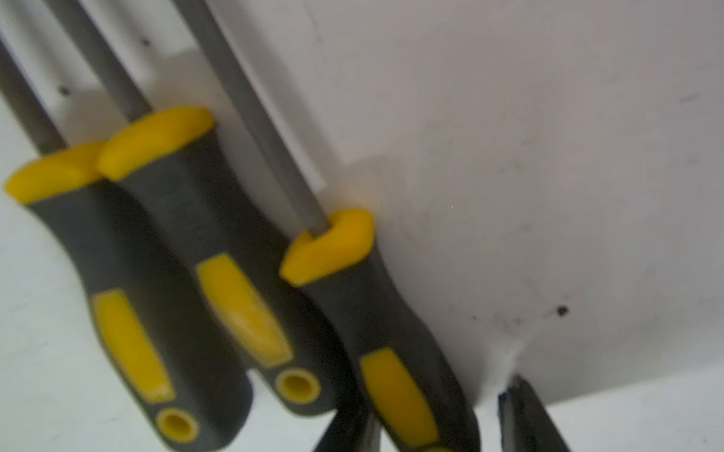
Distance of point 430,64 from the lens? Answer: ~61 mm.
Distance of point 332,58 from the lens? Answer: ~63 mm.
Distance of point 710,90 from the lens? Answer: ~54 mm.
